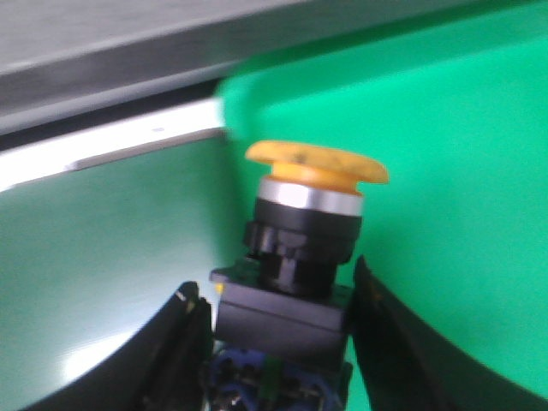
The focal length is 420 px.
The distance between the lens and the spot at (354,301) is 10.7 cm.
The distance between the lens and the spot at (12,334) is 20.0 cm.
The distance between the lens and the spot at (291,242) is 9.6 cm.
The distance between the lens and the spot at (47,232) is 20.8 cm.
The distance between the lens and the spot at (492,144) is 27.8 cm.
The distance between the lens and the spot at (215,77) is 26.2 cm.
